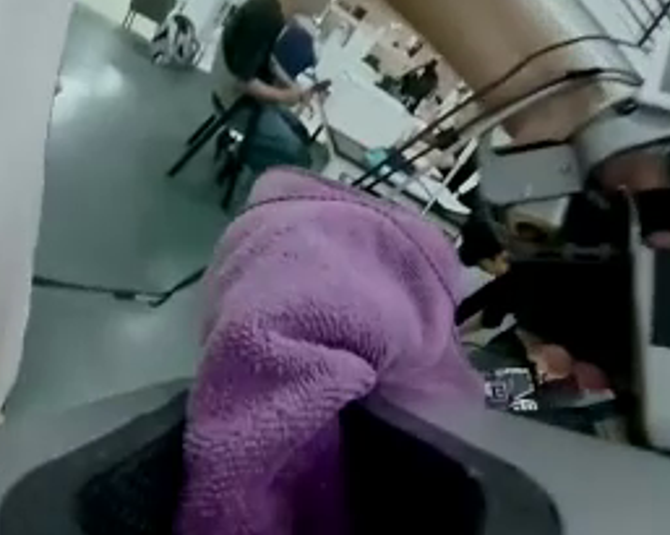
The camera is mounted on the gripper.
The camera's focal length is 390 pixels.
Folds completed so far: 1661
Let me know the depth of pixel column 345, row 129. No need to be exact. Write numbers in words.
Fifty-nine inches

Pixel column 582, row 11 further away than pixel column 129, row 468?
Yes

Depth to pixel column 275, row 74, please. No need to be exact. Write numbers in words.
Sixty-four inches

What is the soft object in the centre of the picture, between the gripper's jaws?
It is a purple towel.

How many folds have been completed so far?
1661 folds

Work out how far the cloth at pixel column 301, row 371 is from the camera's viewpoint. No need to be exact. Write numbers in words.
Three inches

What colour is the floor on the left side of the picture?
The floor is a greyish green.

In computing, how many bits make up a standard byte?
Eight bits

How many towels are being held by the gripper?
The gripper is holding one towel.

